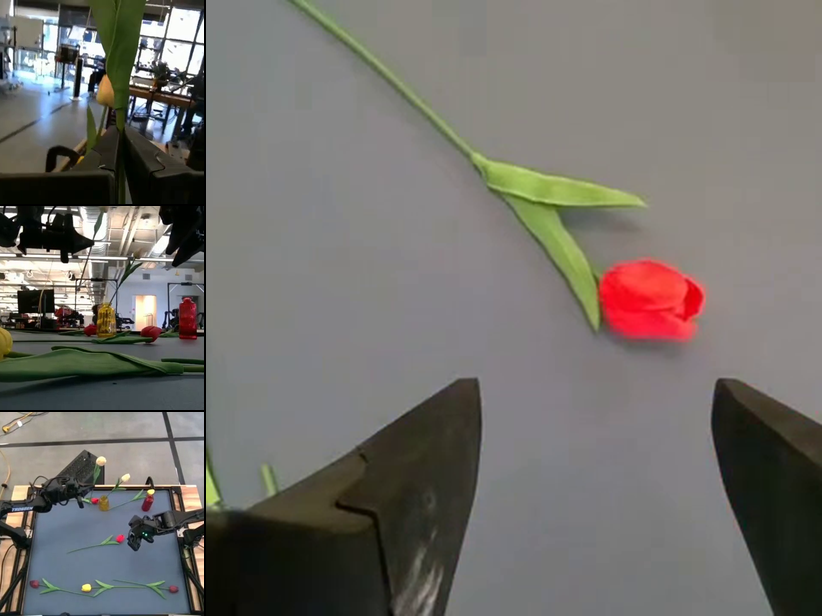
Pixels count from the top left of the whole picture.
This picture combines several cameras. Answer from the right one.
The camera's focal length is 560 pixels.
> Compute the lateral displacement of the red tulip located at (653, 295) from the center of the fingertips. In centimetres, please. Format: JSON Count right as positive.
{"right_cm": 3.5}
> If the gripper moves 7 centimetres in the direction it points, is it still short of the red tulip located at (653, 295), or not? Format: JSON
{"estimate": true}
